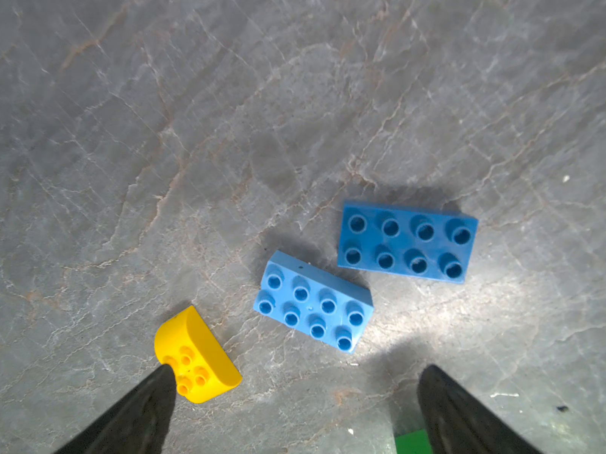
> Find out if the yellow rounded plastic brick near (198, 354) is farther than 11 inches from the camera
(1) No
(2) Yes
1
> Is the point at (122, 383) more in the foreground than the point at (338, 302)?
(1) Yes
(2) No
2
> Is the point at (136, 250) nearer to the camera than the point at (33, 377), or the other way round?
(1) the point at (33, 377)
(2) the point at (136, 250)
2
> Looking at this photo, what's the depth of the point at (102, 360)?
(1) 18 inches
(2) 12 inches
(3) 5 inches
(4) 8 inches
4
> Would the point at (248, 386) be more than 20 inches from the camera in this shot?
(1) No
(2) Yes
1
